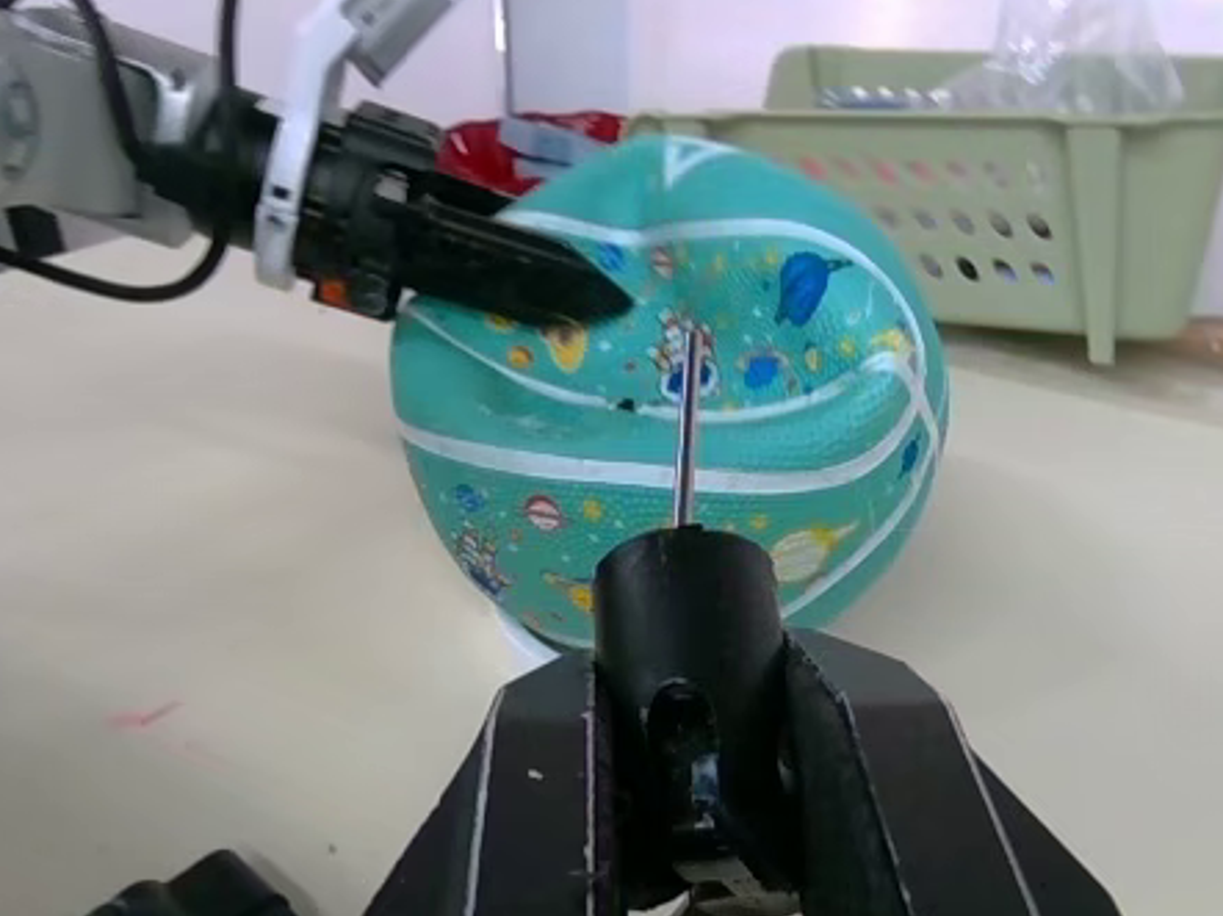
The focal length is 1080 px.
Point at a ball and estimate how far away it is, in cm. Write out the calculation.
Location: (538, 430)
Endpoints: (398, 412), (941, 361)
Size in the image = √((941 − 398)² + (412 − 361)²) = 545 px
True size ≈ 15.5 cm
Depth = focal length × true size ÷ size in the image = 1080 × 15.5 ÷ 545 = 30.7 cm
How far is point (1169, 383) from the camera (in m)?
0.54
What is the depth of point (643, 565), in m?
0.10
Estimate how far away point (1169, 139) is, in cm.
47.9
